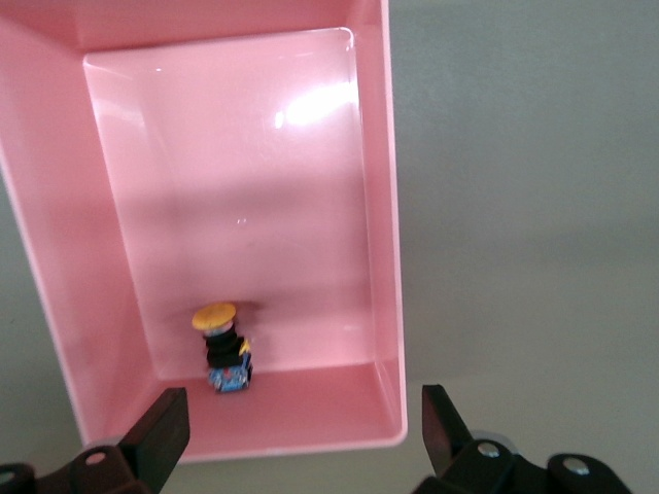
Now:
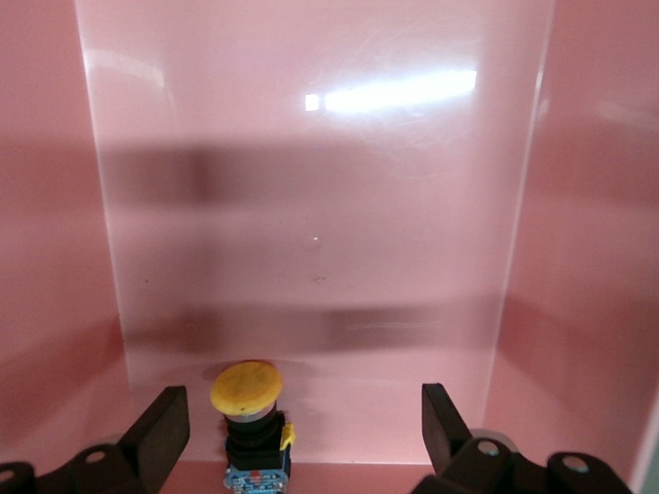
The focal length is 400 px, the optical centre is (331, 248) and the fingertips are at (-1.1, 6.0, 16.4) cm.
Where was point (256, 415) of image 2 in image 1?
[221, 330]
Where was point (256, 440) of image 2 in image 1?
[224, 348]
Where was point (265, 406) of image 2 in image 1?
[224, 322]
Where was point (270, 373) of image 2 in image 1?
[228, 307]
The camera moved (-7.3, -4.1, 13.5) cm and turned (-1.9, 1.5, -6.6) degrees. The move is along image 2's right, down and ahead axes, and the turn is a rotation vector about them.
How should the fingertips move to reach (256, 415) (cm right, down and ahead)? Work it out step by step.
Same point in image 1: (221, 330)
Lens distortion: small
With the camera's turn undone = (221, 330) rotated by (1.9, -1.5, 6.6) degrees = (202, 303)
Disparity in y = 303 − 415 = -112 px
Pixels from centre = 303 − 248 = 55 px
Depth = (focal length × move down − pixels from centre × move ahead) ÷ disparity = (400 × (-4.1) − 55 × 13.5) ÷ (-112) = (-1640 − 742.5) ÷ (-112) = -2382.5 ÷ (-112) = 21.3 cm
Right of the camera = (x − centre x) × depth ÷ focal length = (256 − 331) × 21.3 ÷ 400 = -4.0 cm
Down from the camera = (y − centre y) × depth ÷ focal length = (415 − 248) × 21.3 ÷ 400 = 8.9 cm
Offset = (right, down, depth) − fingertips = (-4.0, 8.9, 21.3) − (-1.1, 6.0, 16.4) = (-2.9, 2.9, 4.9) cm
Would closing now pinch that exact spot? no
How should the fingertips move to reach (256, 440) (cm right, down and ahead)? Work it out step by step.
Same point in image 1: (224, 348)
Lens distortion: small
With the camera's turn undone = (224, 348) rotated by (1.9, -1.5, 6.6) degrees = (203, 321)
Disparity in y = 321 − 440 = -119 px
Pixels from centre = 321 − 248 = 73 px
Depth = (focal length × move down − pixels from centre × move ahead) ÷ disparity = (400 × (-4.1) − 73 × 13.5) ÷ (-119) = (-1640 − 985.5) ÷ (-119) = -2625.5 ÷ (-119) = 22.1 cm
Right of the camera = (x − centre x) × depth ÷ focal length = (256 − 331) × 22.1 ÷ 400 = -4.1 cm
Down from the camera = (y − centre y) × depth ÷ focal length = (440 − 248) × 22.1 ÷ 400 = 10.6 cm
Offset = (right, down, depth) − fingertips = (-4.1, 10.6, 22.1) − (-1.1, 6.0, 16.4) = (-3.0, 4.6, 5.7) cm
Would closing now pinch that exact spot? no
